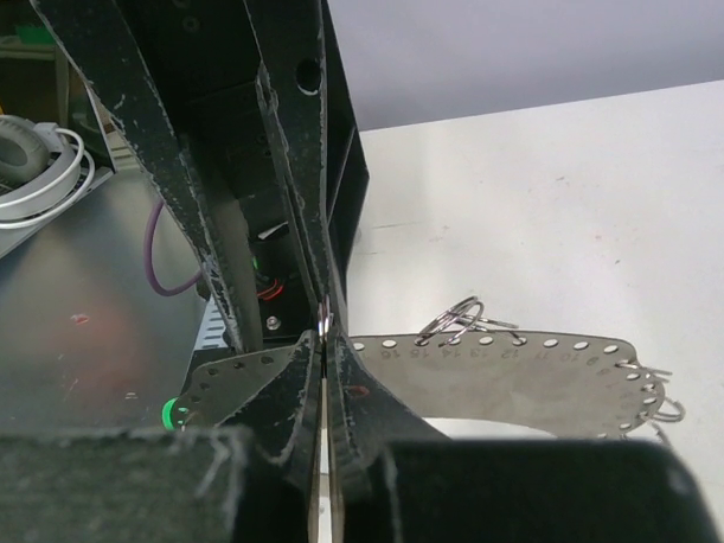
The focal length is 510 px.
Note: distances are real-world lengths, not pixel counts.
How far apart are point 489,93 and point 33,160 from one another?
0.663 metres

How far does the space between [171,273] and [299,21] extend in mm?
482

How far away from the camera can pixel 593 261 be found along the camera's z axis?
0.485 m

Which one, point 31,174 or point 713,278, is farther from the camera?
point 31,174

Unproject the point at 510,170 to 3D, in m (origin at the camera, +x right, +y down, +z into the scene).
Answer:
(0.169, -0.117, 0.601)

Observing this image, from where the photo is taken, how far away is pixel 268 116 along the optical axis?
5.93 inches

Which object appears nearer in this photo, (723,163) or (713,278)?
(713,278)

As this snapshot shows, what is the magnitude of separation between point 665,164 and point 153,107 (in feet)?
1.885

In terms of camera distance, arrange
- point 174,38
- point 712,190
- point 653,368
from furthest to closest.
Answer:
point 712,190 > point 653,368 > point 174,38

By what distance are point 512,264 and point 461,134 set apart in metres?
0.242

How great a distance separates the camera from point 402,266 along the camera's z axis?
52.0 centimetres

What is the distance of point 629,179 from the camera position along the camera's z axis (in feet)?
1.828

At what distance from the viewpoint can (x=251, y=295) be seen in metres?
0.173

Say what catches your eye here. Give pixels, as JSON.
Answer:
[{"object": "band", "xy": [538, 377]}]

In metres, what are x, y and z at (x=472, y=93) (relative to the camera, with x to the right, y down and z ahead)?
(0.155, -0.252, 0.737)

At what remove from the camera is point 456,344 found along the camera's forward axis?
162mm

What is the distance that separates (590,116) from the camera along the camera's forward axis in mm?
651

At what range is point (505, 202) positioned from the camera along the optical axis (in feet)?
1.845
